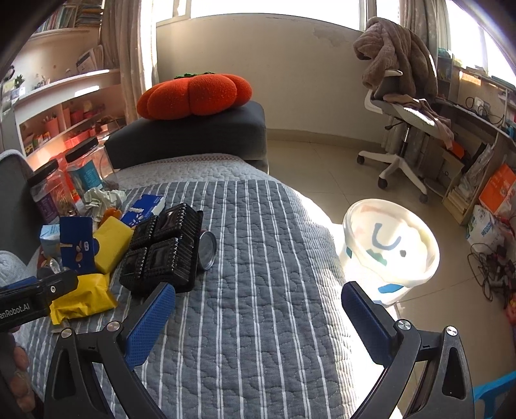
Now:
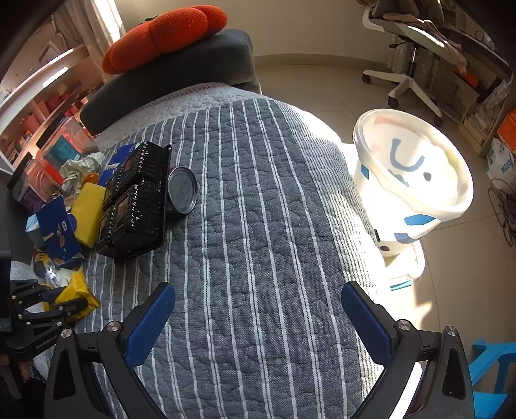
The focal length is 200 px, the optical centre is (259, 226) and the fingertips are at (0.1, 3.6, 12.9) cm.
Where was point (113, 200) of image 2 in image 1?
[146, 243]
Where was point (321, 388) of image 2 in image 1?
[310, 412]
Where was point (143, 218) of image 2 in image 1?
[180, 265]
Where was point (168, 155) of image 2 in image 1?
[200, 219]
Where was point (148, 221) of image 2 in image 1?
[182, 269]
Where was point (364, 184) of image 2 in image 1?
[347, 262]
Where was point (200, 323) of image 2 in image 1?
[211, 357]
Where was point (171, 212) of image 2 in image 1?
[195, 266]
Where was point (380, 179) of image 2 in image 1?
[360, 258]
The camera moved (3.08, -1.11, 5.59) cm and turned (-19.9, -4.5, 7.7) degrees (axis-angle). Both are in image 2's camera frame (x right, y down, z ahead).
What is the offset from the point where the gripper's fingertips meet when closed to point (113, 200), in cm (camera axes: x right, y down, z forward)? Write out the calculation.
Match in image 1: (146, 243)
Lens distortion: too large to triangulate
Estimated depth ≈ 16.8 cm
Right of the camera ≈ -15.4 cm
Down from the camera ≈ -2.7 cm
From the fingertips = (right, down, depth) - fingertips = (-15.4, -2.7, 16.8) - (0.1, 3.6, 12.9) = (-15.5, -6.3, 3.9) cm
Between the fingers? no
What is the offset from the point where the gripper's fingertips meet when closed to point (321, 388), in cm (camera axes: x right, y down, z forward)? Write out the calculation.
Match in image 1: (310, 412)
Lens distortion: too large to triangulate
Estimated depth ≈ 11.3 cm
Right of the camera ≈ 5.0 cm
Down from the camera ≈ 12.9 cm
From the fingertips = (right, down, depth) - fingertips = (5.0, 12.9, 11.3) - (0.1, 3.6, 12.9) = (4.9, 9.3, -1.6) cm
Between the fingers? no
